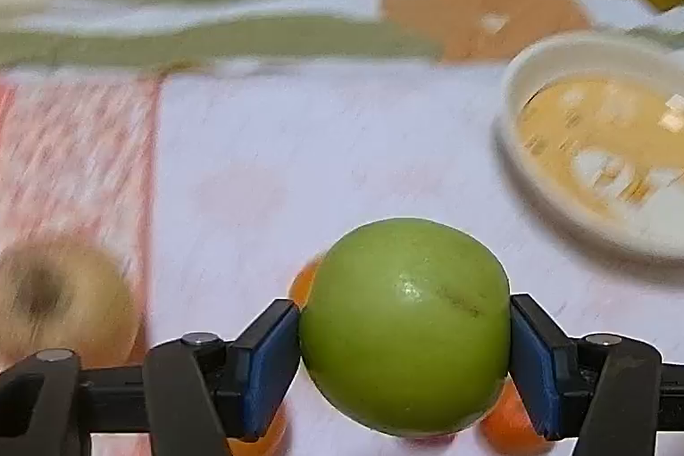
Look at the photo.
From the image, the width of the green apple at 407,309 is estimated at 1.8in.
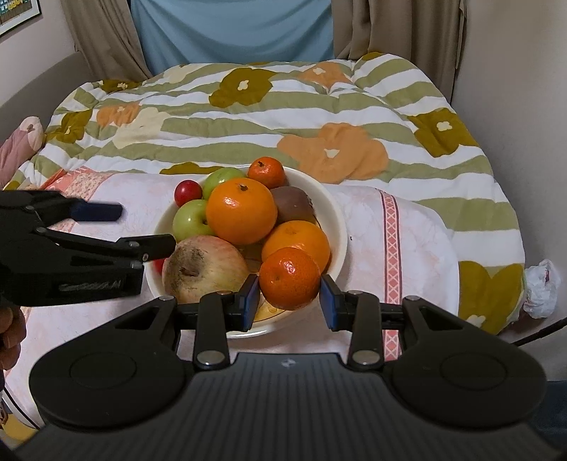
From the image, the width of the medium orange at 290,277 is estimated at 1.3in.
